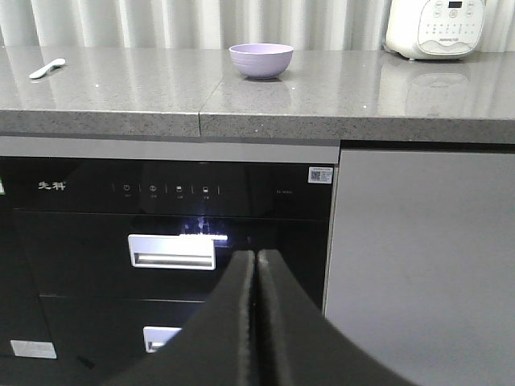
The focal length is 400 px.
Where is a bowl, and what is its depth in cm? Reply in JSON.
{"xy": [261, 59], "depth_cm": 77.4}
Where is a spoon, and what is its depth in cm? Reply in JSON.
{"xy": [47, 69], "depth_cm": 87.3}
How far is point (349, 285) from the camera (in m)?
0.767
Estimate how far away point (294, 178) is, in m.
0.672
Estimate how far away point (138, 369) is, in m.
0.062
